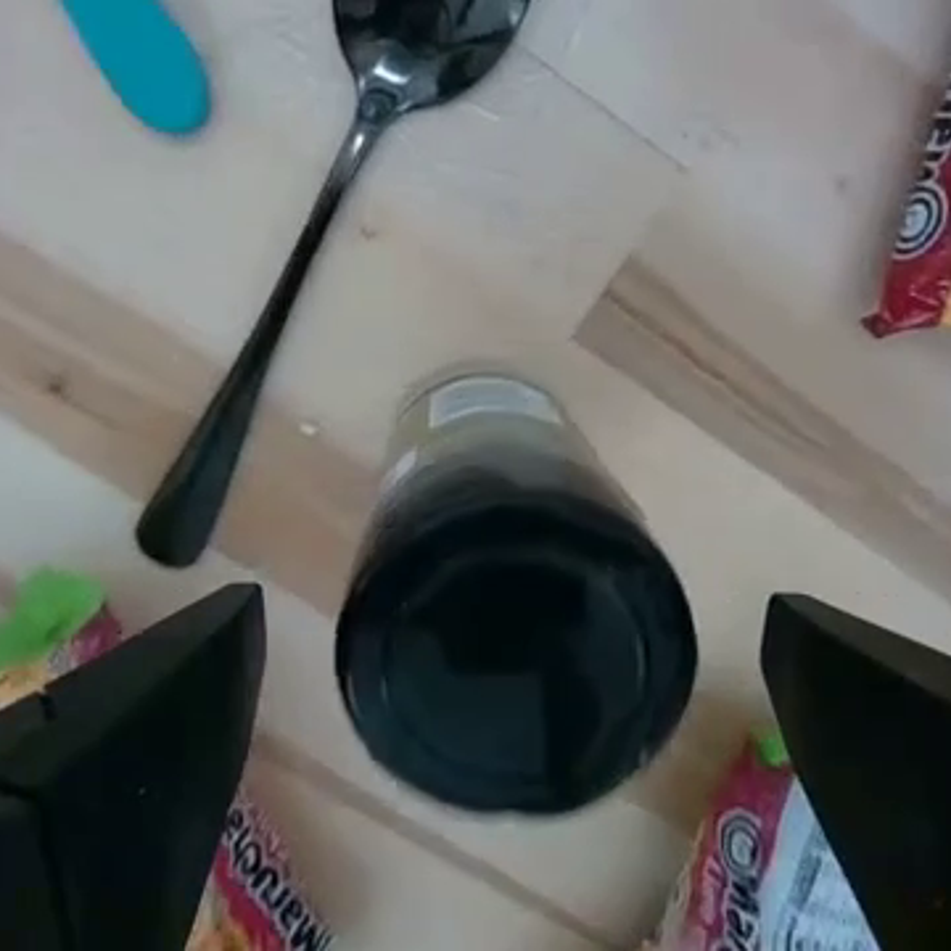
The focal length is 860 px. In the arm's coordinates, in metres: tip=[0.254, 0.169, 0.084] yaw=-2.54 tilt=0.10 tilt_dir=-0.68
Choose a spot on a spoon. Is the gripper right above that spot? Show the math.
Spoon: at (289, 294)
Spot straight below the gripper: (522, 626)
Offset right in the image ≈ -0.047 m
Offset up in the image ≈ 0.036 m
Image right, in the arm's axes = (cos(yaw), sin(yaw)) = (cos(-2.54), sin(-2.54)) = (-0.824, -0.566)
Image up, in the arm's axes = (-sin(yaw), cos(yaw)) = (0.566, -0.824)
Move = offset right × image right + offset up × image up = -0.047 × (-0.824, -0.566) + 0.036 × (0.566, -0.824) = (0.059, -0.003) m
New position = tip + move = (0.254, 0.169) + (0.059, -0.003) = (0.313, 0.166) m
Distance to move = √(0.059² + (-0.003)²) = 0.059 m
Lined up (within 0.02 m)? 0.059 ≥ 0.02, so no
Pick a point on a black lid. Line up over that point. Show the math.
Black lid: at (513, 630)
Spot straight below the gripper: (522, 626)
Offset right in the image ≈ -0.002 m
Offset up in the image ≈ 0.003 m
Image right, in the arm's axes = (cos(yaw), sin(yaw)) = (cos(-2.54), sin(-2.54)) = (-0.824, -0.566)
Image up, in the arm's axes = (-sin(yaw), cos(yaw)) = (0.566, -0.824)
Move = offset right × image right + offset up × image up = -0.002 × (-0.824, -0.566) + 0.003 × (0.566, -0.824) = (0.003, -0.001) m
New position = tip + move = (0.254, 0.169) + (0.003, -0.001) = (0.257, 0.168) m
Distance to move = √(0.003² + (-0.001)²) = 0.003 m
Lined up to begin with (within 0.02 m)? 0.003 < 0.02, so yes
